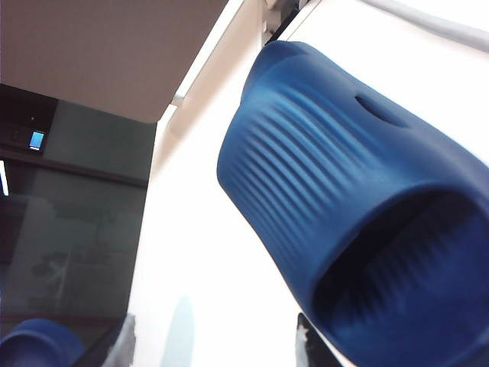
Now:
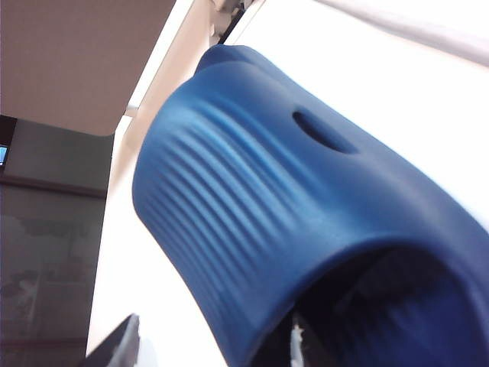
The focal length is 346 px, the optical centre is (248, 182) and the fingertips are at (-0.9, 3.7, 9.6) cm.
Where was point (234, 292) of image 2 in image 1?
[307, 229]
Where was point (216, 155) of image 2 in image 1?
[297, 127]
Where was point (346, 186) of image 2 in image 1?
[400, 151]
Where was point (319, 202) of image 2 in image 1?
[382, 159]
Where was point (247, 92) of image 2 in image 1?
[318, 79]
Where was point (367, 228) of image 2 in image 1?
[419, 177]
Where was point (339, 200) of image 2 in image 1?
[397, 158]
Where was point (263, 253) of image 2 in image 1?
[336, 198]
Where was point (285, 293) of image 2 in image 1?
[352, 226]
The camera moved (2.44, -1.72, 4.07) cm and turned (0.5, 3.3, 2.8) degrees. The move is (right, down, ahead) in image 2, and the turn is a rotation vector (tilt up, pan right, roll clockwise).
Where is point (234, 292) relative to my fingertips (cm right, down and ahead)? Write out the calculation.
In image 1: (307, 229)
Lens distortion: small
Without the rotation = (307, 229) rotated by (-0.5, -3.3, -2.8) degrees = (289, 229)
Shift in y = 229 - 292 = -63 px
Pixels from centre = 229 - 182 = 47 px
Depth = (focal length × move down - pixels from centre × move ahead) / shift = (346 × (-1.72) - 47 × 4.07) / (-63) = (-595.12 - 191.29) / (-63) = -786.41 / (-63) = 12.5 cm
Right of the camera = (x - centre x) × depth / focal length = (234 - 248) × 12.5 / 346 = -0.5 cm
Down from the camera = (y - centre y) × depth / focal length = (292 - 182) × 12.5 / 346 = 4.0 cm
Offset = (right, down, depth) - fingertips = (-0.5, 4.0, 12.5) - (-0.9, 3.7, 9.6) = (0.4, 0.3, 2.9) cm
Would closing now pinch that exact spot? no
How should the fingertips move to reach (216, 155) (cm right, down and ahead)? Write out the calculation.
In image 1: (297, 127)
Lens distortion: small
Without the rotation = (297, 127) rotated by (-0.5, -3.3, -2.8) degrees = (274, 129)
Shift in x = 274 - 216 = 58 px
Pixels from centre = 274 - 248 = 26 px
Depth = (focal length × move right - pixels from centre × move ahead) / shift = (346 × 2.44 - 26 × 4.07) / 58 = (844.24 - 105.82) / 58 = 738.42 / 58 = 12.7 cm
Right of the camera = (x - centre x) × depth / focal length = (216 - 248) × 12.7 / 346 = -1.2 cm
Down from the camera = (y - centre y) × depth / focal length = (155 - 182) × 12.7 / 346 = -1.0 cm
Offset = (right, down, depth) - fingertips = (-1.2, -1.0, 12.7) - (-0.9, 3.7, 9.6) = (-0.3, -4.7, 3.1) cm
Would closing now pinch that exact spot? no
